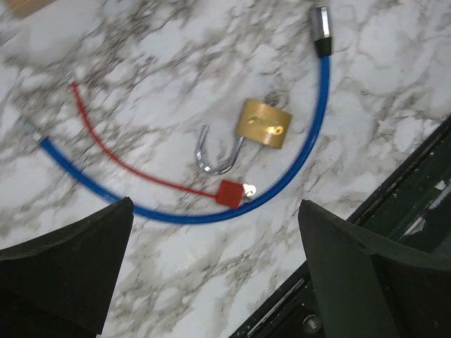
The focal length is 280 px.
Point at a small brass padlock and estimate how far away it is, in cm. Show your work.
Position in the image: (263, 123)
Edges: (241, 116), (286, 131)
Size in pixels = sqrt((286 - 241)^2 + (131 - 116)^2) = 47 px
Physical size: about 6.5 cm
Distance from the camera = focal length * physical size / size in pixels = 280 * 6.5 / 47 = 38.7 cm
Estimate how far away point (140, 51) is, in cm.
34.8
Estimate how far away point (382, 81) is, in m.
0.404
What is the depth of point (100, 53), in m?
0.341
